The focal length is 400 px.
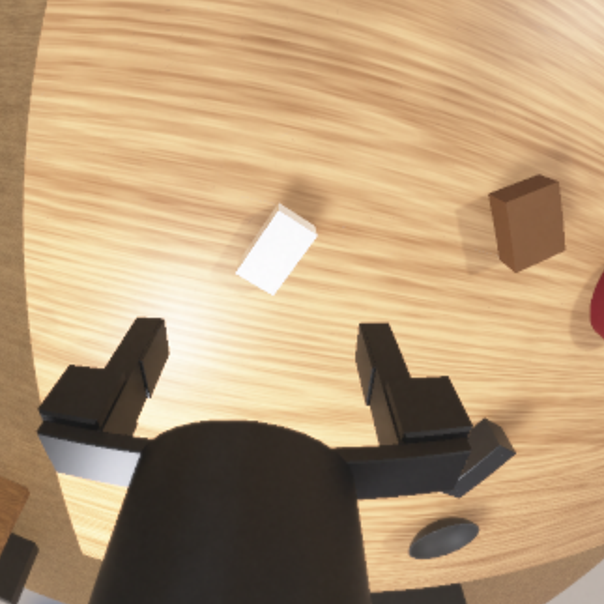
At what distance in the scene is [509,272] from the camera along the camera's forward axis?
283 millimetres

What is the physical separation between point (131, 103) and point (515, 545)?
31.17 inches

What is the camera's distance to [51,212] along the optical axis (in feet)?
0.789

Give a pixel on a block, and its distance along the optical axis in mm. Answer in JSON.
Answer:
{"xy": [275, 249], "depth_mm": 242}

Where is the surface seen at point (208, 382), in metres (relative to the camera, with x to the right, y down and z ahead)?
(-0.075, 0.066, 0.314)

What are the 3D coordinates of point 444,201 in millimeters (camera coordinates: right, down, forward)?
(97, -66, 253)

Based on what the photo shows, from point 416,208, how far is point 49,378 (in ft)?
1.111

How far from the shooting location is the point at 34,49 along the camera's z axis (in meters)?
0.815

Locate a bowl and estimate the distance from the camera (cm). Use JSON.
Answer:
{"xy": [444, 537], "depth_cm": 46.5}

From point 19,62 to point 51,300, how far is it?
1.102 m

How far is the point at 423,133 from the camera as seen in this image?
0.231 m

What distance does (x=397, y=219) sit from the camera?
25.8cm

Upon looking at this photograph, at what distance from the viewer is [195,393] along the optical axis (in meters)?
0.320

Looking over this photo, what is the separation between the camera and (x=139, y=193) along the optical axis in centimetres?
23.9

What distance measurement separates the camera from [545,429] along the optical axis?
38.1 cm
